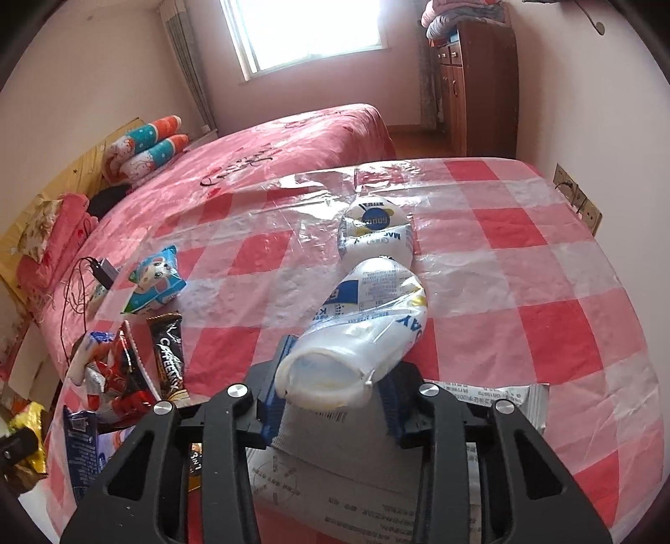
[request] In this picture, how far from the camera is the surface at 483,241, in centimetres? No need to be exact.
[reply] Close to 18 cm.
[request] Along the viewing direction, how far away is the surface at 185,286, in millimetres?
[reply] Roughly 228 mm from the viewpoint.
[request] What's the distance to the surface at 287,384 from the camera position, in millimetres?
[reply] 78 mm from the camera.
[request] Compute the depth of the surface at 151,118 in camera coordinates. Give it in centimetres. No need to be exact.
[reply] I'd estimate 170 cm.
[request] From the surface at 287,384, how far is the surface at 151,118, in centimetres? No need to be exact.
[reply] approx 295 cm
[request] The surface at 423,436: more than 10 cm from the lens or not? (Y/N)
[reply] N
